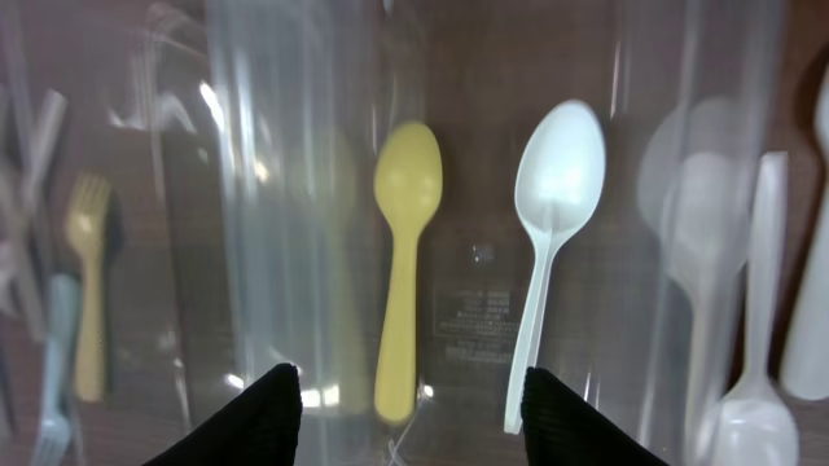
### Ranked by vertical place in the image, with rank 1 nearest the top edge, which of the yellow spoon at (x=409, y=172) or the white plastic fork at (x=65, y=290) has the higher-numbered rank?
The white plastic fork.

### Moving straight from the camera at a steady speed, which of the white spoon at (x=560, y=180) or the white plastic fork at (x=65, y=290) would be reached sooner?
The white spoon.

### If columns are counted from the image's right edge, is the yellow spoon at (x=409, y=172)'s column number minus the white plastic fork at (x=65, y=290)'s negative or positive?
Negative.

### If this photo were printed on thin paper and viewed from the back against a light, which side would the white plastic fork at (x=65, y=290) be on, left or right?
Right.

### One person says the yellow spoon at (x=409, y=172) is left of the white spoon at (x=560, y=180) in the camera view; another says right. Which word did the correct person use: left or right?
Left.

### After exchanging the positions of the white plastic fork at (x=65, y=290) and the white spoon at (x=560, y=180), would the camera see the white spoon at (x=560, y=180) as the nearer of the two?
No.

